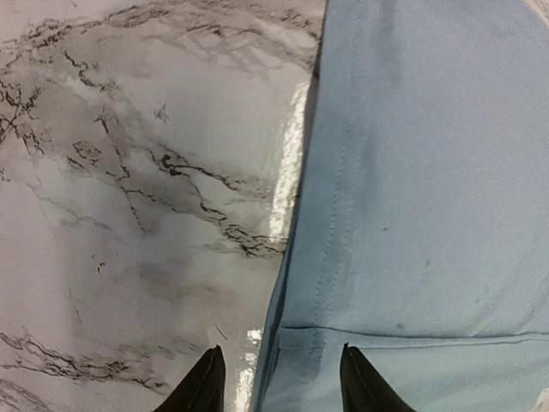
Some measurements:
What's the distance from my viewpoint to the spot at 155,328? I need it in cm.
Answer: 10.9 cm.
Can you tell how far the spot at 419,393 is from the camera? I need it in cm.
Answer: 14.5 cm.
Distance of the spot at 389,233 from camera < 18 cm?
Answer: Yes.
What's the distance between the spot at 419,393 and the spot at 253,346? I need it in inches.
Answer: 4.7 in.
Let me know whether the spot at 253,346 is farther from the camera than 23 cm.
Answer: No.
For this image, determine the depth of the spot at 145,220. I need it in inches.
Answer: 4.1 in.
